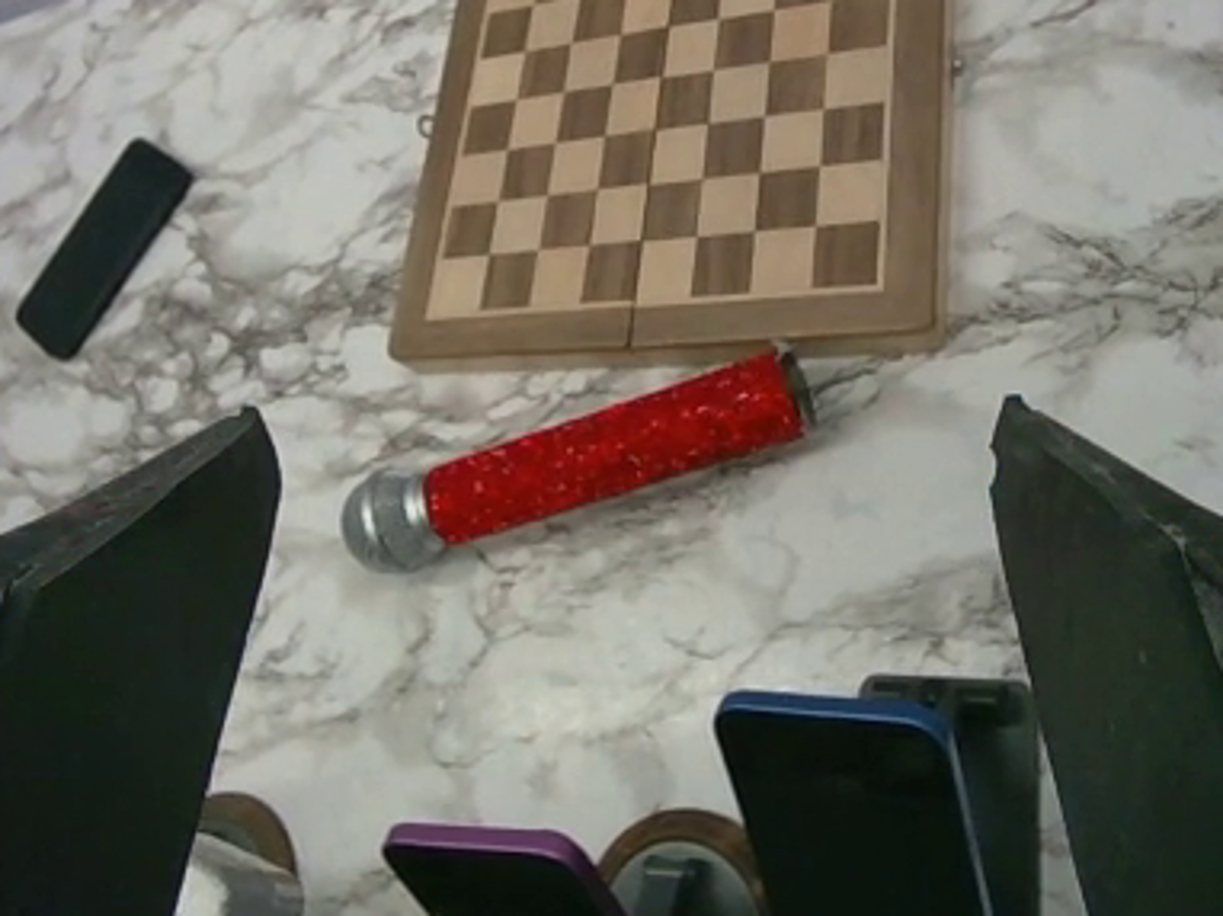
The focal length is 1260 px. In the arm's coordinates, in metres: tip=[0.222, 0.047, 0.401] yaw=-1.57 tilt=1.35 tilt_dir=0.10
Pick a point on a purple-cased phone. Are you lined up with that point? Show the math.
Purple-cased phone: at (526, 907)
Where the gripper would land if it went straight down: (1098, 743)
Gap right in the picture ≈ -0.158 m
Gap up in the picture ≈ -0.053 m
Picture right, in the arm's axes = (cos(yaw), sin(yaw)) = (cos(-1.57), sin(-1.57)) = (0.001, -1.000)
Picture up, in the arm's axes = (-sin(yaw), cos(yaw)) = (1.000, 0.001)
Move = gap right × picture right + gap up × picture up = -0.158 × (0.001, -1.000) + (-0.053) × (1.000, 0.001) = (-0.053, 0.158) m
Goal = tip + move = (0.222, 0.047) + (-0.053, 0.158) = (0.169, 0.205) m
Length of the move = √((-0.053)² + 0.158²) = 0.167 m
Lined up (within 0.02 m)? 0.167 ≥ 0.02, so no
